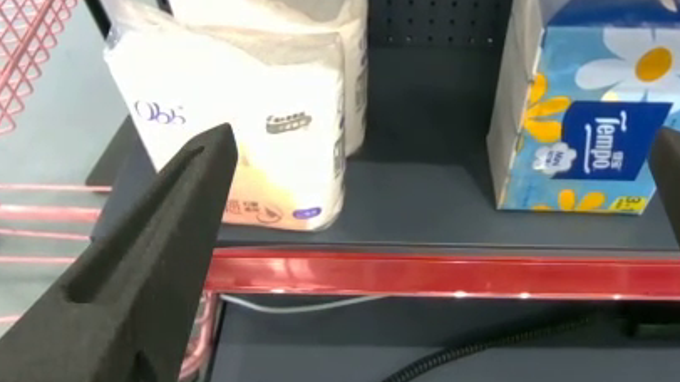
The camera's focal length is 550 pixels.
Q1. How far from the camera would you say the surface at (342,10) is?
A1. 42.2 centimeters

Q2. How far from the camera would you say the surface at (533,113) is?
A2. 39.6 centimeters

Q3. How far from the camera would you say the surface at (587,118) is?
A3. 39.8 centimeters

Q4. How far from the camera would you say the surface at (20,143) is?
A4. 124.5 centimeters

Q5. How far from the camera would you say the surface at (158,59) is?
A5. 39.6 centimeters

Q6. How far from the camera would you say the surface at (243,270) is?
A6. 48.9 centimeters

